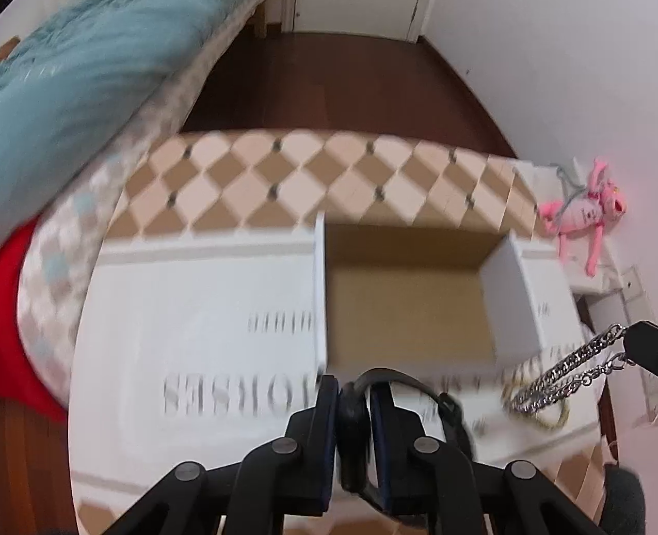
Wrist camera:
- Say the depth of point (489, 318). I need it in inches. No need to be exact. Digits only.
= 11
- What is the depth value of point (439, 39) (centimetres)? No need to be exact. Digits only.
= 155
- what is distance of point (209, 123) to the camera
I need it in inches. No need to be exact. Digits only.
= 44
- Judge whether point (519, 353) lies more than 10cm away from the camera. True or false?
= true
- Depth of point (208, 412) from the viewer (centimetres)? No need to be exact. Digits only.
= 23
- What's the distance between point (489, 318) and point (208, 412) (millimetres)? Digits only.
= 277
